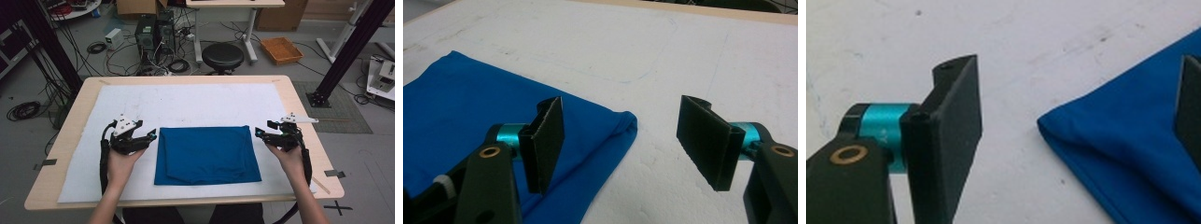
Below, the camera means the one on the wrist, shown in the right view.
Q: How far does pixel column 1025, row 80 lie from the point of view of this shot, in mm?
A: about 243 mm
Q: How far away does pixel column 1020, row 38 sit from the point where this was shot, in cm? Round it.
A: about 27 cm
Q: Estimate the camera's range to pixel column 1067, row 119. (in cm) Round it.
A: about 21 cm
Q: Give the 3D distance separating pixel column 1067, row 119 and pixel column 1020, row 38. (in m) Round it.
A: about 0.09 m
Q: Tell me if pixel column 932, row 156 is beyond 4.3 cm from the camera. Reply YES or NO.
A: YES
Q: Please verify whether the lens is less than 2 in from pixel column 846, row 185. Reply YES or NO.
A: NO
